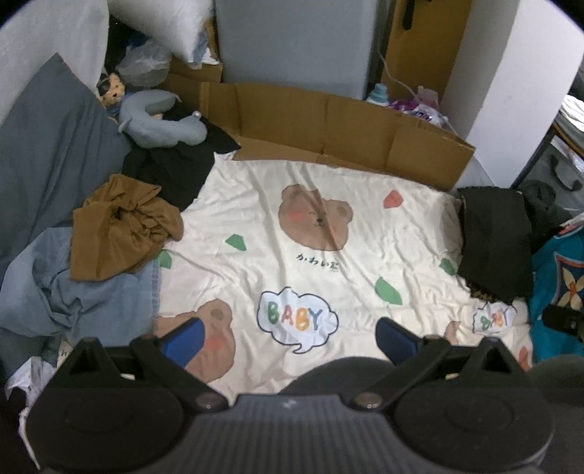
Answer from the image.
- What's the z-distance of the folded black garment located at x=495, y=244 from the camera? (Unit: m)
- 0.506 m
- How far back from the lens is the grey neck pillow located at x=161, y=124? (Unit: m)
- 0.553 m
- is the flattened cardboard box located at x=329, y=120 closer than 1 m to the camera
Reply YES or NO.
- YES
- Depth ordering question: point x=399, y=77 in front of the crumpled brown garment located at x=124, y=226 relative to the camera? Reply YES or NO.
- NO
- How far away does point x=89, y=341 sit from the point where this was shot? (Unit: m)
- 0.072 m
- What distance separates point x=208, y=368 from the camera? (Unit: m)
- 0.424 m
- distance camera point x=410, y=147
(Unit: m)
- 0.658 m
